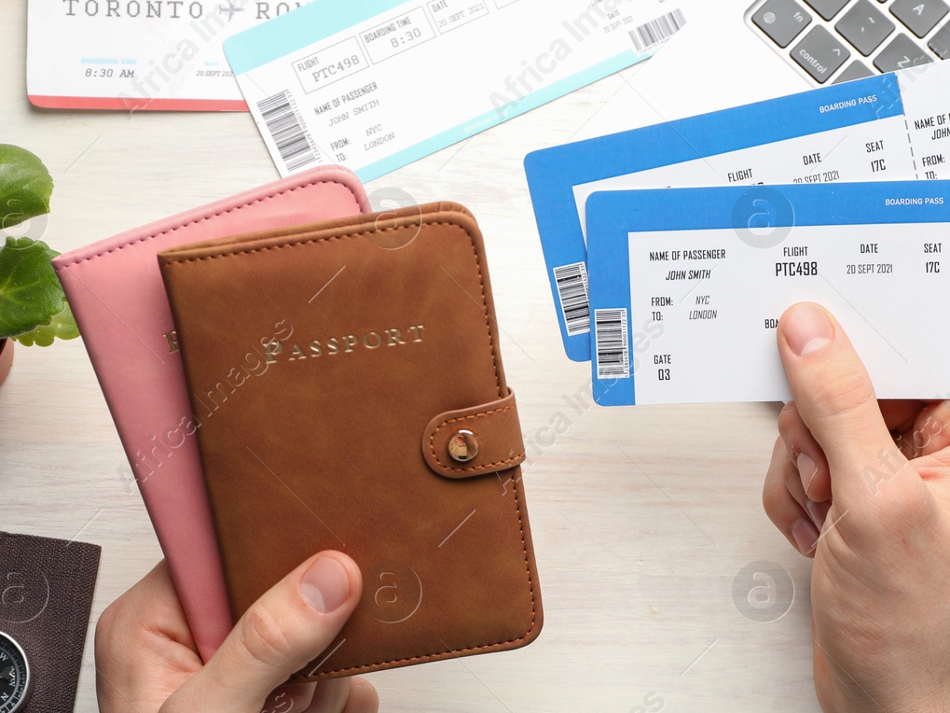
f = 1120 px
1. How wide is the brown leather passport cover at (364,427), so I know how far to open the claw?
approximately 100 mm
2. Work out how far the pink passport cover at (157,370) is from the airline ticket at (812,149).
approximately 232 mm
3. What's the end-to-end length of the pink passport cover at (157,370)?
approximately 142 mm
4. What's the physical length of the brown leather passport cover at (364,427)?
approximately 144 mm
